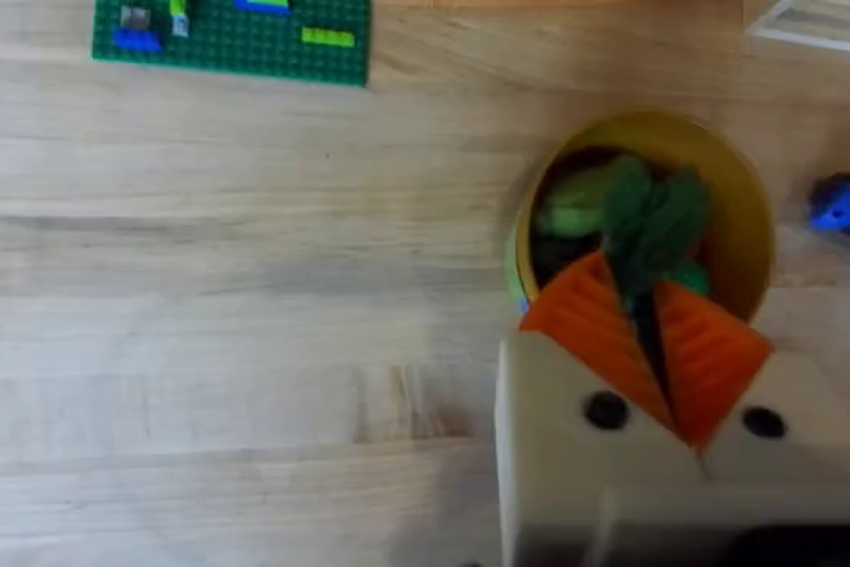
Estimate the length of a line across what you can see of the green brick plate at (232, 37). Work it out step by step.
Actual span ~ 17.4 cm
Edges: (92, 44), (370, 44)
Apparent span = 370 - 92 = 278 px
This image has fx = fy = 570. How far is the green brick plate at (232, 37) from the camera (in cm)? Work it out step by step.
Depth = focal length * actual span / apparent span = 570 * 17.4 / 278 = 35.7 cm
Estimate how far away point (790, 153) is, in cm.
44.6
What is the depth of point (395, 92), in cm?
39.8
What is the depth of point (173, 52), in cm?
36.9
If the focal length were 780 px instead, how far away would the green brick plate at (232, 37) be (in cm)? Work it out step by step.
Depth = focal length * actual span / apparent span = 780 * 17.4 / 278 = 48.8 cm
